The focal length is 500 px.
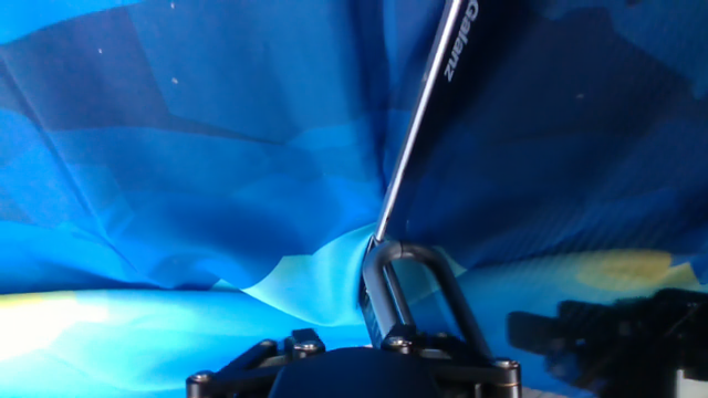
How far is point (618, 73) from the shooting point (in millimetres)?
377

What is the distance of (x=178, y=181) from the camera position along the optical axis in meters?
0.351

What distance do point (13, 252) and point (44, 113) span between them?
0.128 m

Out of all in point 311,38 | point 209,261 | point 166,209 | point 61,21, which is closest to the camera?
point 61,21

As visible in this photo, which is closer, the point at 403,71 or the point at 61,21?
the point at 61,21

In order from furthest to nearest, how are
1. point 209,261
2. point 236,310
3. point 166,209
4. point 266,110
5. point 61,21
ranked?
point 236,310 → point 209,261 → point 166,209 → point 266,110 → point 61,21

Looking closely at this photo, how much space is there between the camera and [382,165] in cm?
37.6

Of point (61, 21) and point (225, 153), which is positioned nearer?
point (61, 21)

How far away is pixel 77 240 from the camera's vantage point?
0.360m

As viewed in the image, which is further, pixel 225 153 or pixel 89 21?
pixel 225 153

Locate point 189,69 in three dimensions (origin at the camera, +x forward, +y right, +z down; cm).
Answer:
(29.7, -10.0, -8.1)

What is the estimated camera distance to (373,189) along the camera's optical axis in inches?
15.28

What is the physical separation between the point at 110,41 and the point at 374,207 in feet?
0.709

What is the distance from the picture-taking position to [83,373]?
465mm

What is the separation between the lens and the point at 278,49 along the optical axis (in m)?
0.301

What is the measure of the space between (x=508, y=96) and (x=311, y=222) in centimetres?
18.2

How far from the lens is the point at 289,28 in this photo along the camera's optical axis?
29.3 centimetres

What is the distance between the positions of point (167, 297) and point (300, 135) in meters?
0.186

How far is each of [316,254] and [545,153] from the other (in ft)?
0.696

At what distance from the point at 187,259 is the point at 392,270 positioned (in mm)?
163

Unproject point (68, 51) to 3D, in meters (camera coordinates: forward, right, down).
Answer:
(0.270, -0.157, -0.083)

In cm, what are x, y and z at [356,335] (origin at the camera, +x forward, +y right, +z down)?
(49.7, -0.2, 12.9)

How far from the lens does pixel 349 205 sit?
0.403m
